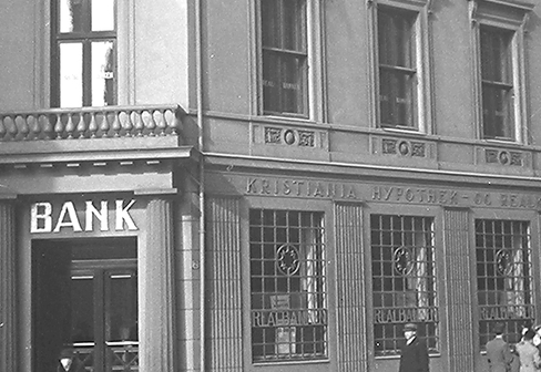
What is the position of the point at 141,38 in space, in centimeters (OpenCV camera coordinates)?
(-236, -271, 2045)

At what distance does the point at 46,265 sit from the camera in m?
20.3

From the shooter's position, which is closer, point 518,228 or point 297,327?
point 297,327

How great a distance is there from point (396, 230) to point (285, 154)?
130 inches

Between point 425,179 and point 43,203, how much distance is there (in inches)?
318

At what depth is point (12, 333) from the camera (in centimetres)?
1980

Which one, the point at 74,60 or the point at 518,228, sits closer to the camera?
the point at 74,60

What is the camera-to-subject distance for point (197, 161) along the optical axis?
20073 mm

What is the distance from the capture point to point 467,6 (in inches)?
980

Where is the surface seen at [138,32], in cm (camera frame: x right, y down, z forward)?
(-242, -281, 2045)

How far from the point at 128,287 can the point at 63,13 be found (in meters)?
5.19

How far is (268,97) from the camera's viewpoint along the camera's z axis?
21678 mm

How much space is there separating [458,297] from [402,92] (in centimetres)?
457

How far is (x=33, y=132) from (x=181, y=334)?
4.40 metres

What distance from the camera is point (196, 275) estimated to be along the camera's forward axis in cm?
1991

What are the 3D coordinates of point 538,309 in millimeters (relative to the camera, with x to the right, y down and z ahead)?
(6131, 2829, 25432)

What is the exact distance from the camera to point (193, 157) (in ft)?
65.5

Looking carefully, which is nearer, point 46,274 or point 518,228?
point 46,274

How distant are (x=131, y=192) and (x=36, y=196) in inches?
68.2

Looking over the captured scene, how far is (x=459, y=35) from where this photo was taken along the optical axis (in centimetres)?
2471

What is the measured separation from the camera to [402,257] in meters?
23.3
